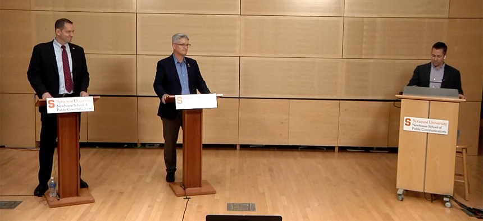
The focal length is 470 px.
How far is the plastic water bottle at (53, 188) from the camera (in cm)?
446.1
